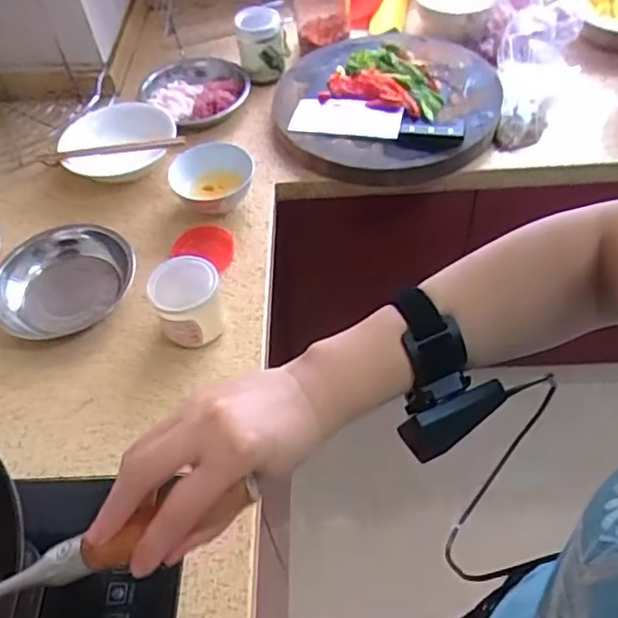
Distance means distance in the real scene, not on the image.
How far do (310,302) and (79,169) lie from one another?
19.92 inches

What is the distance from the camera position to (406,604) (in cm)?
130.6

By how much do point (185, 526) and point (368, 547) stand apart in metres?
1.060

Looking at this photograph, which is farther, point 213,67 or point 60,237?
point 213,67

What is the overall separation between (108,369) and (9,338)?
0.494 ft

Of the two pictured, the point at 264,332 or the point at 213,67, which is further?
the point at 213,67

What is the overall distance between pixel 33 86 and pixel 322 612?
1.222 meters

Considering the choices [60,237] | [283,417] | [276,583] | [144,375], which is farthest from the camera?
[276,583]

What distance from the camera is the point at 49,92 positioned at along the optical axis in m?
1.224

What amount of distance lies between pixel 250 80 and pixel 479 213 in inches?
19.44

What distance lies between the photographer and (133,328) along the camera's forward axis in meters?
0.864

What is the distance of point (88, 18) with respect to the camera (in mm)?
1228

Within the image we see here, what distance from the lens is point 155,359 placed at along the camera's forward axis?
2.697 ft

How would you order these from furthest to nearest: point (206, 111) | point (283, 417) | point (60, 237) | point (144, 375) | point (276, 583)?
point (276, 583)
point (206, 111)
point (60, 237)
point (144, 375)
point (283, 417)

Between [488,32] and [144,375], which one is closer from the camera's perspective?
[144,375]

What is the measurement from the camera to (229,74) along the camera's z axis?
3.864 ft

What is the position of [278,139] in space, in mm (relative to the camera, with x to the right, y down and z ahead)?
(-51, -284, 1055)

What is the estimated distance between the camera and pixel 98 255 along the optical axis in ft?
3.039

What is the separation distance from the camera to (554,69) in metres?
1.089

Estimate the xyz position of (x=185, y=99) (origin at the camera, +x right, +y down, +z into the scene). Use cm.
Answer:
(-23.3, -39.6, 119.3)

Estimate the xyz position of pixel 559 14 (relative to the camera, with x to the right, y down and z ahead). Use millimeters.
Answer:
(446, -525, 1121)

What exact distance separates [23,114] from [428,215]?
0.800 m

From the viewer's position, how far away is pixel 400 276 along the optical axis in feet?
4.359
